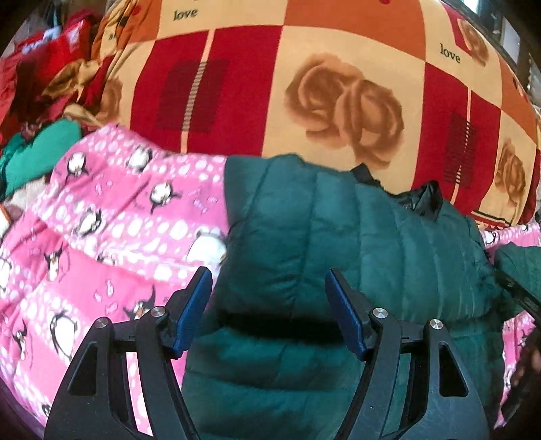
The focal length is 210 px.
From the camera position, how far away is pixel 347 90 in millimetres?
258

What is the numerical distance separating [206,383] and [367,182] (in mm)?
298

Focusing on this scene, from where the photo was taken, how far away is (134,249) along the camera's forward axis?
0.187 metres

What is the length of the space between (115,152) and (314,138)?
32.3cm

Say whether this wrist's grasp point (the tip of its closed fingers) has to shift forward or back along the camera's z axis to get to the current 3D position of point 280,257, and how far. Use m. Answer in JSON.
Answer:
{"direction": "forward", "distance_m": 0.022}

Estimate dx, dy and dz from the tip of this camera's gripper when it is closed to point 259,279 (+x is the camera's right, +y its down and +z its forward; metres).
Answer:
(-0.006, 0.006, 0.013)

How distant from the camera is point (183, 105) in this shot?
29.6cm

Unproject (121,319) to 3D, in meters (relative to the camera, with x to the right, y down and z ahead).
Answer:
(-0.138, 0.091, 0.145)

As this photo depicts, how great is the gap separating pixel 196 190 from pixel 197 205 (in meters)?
0.028

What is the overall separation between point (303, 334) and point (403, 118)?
13.55 inches

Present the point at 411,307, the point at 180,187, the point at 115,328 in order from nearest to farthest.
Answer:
the point at 115,328, the point at 411,307, the point at 180,187

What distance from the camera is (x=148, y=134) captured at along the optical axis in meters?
0.311

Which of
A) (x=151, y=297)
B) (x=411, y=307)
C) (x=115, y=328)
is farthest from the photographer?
(x=151, y=297)

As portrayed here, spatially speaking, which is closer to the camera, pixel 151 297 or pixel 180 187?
pixel 151 297

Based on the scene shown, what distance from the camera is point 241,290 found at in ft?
0.462

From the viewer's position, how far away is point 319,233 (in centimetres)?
17.2

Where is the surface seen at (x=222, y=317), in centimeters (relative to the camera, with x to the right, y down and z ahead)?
(-3.3, 6.9, 13.7)

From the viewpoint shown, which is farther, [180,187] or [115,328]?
[180,187]

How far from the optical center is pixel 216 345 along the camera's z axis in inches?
5.02

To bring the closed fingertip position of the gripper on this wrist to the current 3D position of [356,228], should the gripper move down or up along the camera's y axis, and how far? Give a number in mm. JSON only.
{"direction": "up", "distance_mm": 29}

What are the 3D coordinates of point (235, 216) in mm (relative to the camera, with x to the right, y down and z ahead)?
(-28, -5, 173)

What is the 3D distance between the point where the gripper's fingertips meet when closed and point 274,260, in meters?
0.023

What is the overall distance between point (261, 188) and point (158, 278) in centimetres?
13.1

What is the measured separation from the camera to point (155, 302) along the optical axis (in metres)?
0.161

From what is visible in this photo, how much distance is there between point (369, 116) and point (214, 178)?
0.829 ft

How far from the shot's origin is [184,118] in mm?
301
